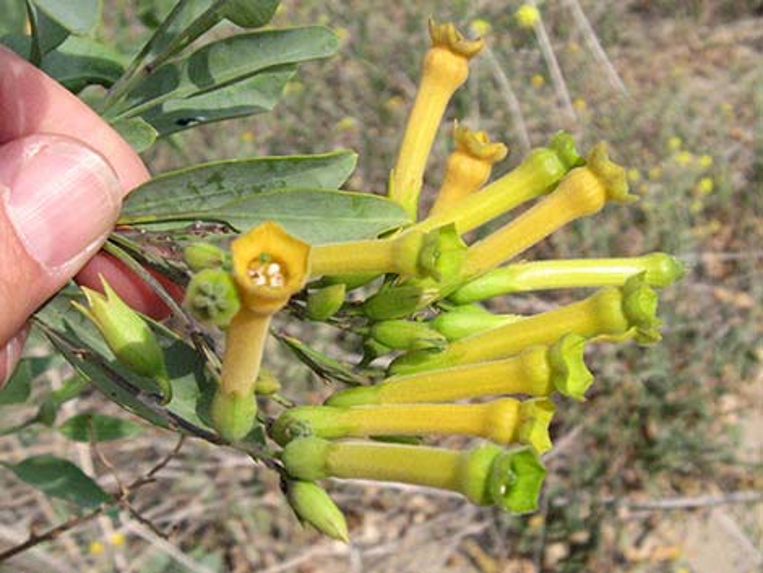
1. What's farther from the viewpoint: the yellow tubular flower at 250,325 or the oval leaf at 234,182?
A. the yellow tubular flower B. the oval leaf
B. the oval leaf
2. Please determine how far apart the green calyx at 127,336 and the yellow tubular flower at 250,325 are.
A. 7 inches B. 2 inches C. 1 inch D. 4 inches
C. 1 inch
